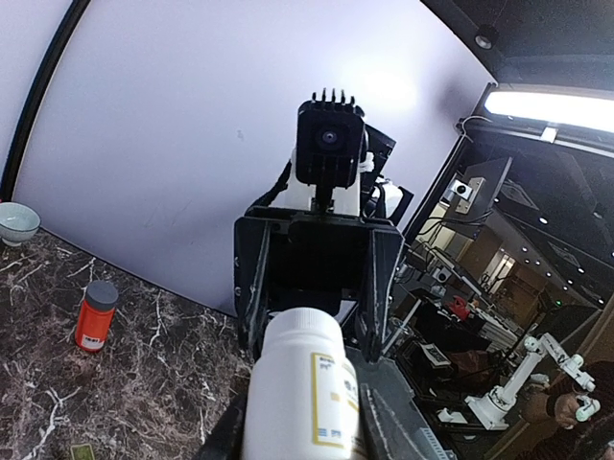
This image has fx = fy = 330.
Camera-to-spot at pixel x=379, y=19 range? Answer in cm. A rough figure will do. Just the number.
=> 66
How far is the spot at pixel x=225, y=60 from where the picture was taken? Answer in cm. A rough figure will do. Just the number.
=> 64
Checking: how far is the spot at pixel x=140, y=305 from my camera right now? Answer in cm. A rough figure will do. Just the number.
=> 61
